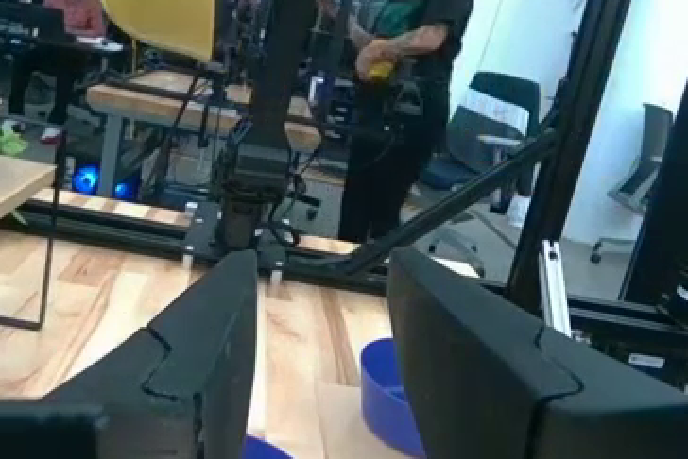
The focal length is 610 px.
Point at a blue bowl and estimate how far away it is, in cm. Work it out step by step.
Location: (388, 416)
Edges: (369, 346), (397, 448)
Apparent span = sqrt((397 - 369)^2 + (448 - 346)^2) = 106 px
Physical span: about 9.0 cm
Depth = focal length * physical span / apparent span = 610 * 9.0 / 106 = 51.8 cm
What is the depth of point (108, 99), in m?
2.255
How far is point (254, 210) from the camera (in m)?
0.735
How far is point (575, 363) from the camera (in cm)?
6.6
